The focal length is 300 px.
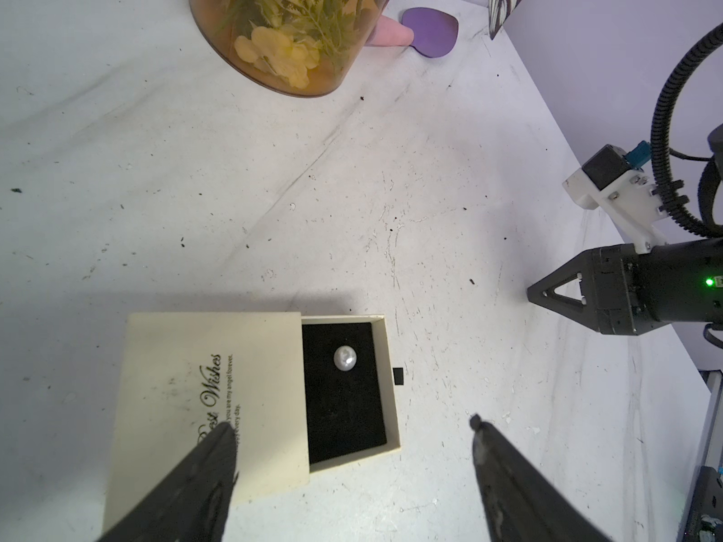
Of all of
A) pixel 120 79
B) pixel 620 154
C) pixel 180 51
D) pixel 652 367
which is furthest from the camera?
pixel 652 367

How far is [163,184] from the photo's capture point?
0.631 feet

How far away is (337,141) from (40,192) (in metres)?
0.202

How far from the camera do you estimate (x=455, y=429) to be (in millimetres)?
240

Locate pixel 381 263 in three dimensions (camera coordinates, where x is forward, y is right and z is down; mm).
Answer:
(256, 16, -6)

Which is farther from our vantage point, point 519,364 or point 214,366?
point 519,364

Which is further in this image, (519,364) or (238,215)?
(519,364)

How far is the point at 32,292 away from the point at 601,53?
2.470 feet

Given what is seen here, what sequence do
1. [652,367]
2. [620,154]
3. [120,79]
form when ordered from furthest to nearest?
[652,367] → [620,154] → [120,79]

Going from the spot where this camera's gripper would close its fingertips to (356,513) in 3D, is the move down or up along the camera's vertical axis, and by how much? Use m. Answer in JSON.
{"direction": "down", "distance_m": 0.090}

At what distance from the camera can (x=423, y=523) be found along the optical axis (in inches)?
8.07

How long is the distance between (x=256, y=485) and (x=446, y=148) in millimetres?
343

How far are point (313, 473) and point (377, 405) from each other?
0.052 meters

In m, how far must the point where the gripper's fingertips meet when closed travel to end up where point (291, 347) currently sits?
0.079

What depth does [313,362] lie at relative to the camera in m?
0.180

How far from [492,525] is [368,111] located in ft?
1.028

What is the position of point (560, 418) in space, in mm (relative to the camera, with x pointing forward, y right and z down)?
(301, 194, 135)

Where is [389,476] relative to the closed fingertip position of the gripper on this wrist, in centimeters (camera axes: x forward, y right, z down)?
(10.8, 1.9, 7.9)

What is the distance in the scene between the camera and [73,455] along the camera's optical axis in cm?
13.8

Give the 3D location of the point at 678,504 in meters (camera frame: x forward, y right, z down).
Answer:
(0.351, 0.360, 0.248)

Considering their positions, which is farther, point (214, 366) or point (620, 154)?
point (620, 154)

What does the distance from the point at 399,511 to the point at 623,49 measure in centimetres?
68.4

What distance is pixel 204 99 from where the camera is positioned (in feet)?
0.737

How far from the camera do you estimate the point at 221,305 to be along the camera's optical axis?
187mm

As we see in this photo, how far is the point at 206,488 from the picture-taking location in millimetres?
77

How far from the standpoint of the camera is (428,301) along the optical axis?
0.880ft

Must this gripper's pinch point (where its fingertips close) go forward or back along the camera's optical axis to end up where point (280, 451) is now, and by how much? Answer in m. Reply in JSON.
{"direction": "forward", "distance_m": 0.050}
